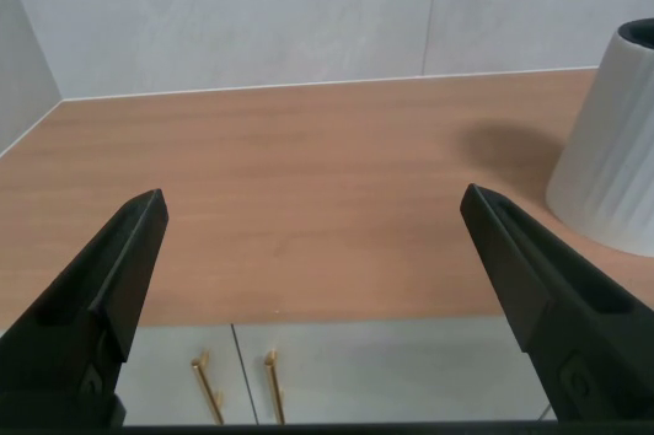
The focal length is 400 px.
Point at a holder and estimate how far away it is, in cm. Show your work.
Pixel: (626, 140)
Edges: (613, 35), (613, 247)
Apparent size = 247 - 35 = 212 px
True size ≈ 21.9 cm
Distance = focal length * true size / apparent size = 400 * 21.9 / 212 = 41.3 cm
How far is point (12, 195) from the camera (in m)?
0.580
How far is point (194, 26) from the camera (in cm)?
78.7
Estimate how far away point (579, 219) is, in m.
0.448
